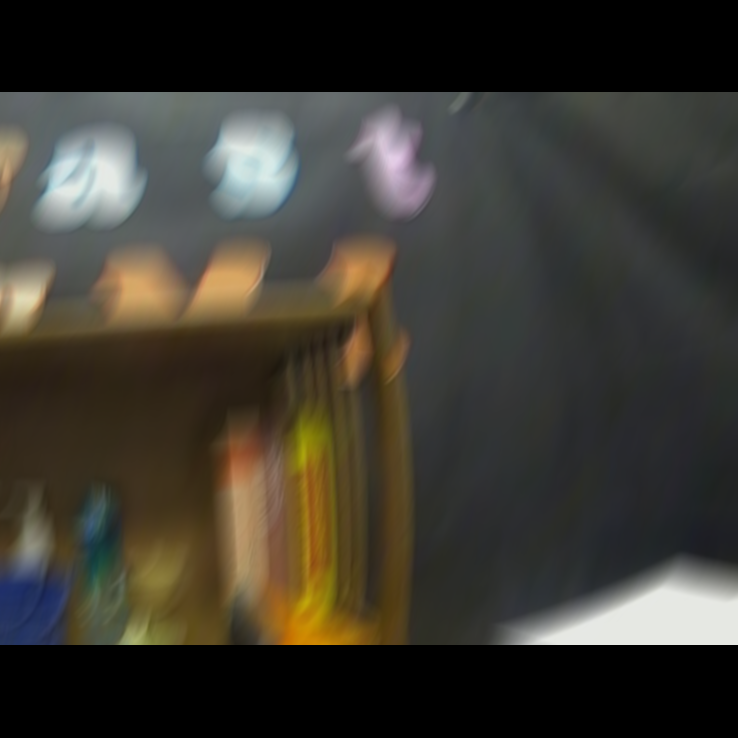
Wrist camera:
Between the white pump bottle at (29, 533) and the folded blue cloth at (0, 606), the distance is 199 millimetres.
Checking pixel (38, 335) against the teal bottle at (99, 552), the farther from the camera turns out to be the teal bottle at (99, 552).
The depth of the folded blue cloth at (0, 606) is 477 millimetres.
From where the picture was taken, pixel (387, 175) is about 1499 millimetres away.
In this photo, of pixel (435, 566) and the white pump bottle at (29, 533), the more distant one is pixel (435, 566).
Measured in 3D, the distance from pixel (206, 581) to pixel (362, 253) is 974 millimetres.
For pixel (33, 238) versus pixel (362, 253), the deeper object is pixel (362, 253).
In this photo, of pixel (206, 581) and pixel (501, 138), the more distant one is pixel (501, 138).
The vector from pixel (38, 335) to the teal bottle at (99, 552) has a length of 427 millimetres.
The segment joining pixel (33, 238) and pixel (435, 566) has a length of 1364 millimetres.
